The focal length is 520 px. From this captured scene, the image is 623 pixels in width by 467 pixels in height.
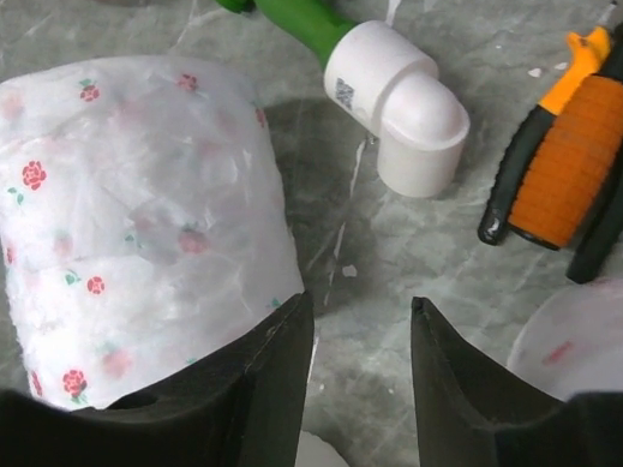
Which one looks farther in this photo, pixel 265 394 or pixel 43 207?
pixel 43 207

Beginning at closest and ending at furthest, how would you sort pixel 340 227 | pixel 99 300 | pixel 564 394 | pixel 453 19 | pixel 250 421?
pixel 250 421 < pixel 564 394 < pixel 99 300 < pixel 453 19 < pixel 340 227

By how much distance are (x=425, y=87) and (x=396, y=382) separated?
0.449ft

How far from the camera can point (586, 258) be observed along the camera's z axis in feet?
0.64

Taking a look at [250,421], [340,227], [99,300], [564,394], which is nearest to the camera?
[250,421]

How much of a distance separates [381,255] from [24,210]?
142mm

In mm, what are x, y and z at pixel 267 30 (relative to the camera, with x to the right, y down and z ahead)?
(-21, -101, 266)

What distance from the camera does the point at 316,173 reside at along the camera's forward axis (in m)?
0.26

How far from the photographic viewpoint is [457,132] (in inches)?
7.64

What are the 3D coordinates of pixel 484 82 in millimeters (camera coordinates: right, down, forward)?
(76, -66, 220)

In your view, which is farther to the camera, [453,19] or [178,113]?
[453,19]

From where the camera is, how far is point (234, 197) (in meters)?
0.20

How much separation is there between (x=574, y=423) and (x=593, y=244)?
0.620ft

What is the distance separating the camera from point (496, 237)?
212 mm

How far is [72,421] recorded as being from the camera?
0.04 m

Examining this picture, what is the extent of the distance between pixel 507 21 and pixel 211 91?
127mm

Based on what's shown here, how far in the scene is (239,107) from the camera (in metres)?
0.21

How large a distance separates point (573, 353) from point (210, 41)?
0.24 m

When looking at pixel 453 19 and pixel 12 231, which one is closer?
pixel 12 231

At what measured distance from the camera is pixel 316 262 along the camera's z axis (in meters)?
0.26

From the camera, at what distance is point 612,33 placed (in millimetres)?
188

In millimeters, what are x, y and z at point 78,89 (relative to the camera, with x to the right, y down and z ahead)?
(-75, -47, 181)

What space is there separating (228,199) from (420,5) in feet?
0.41
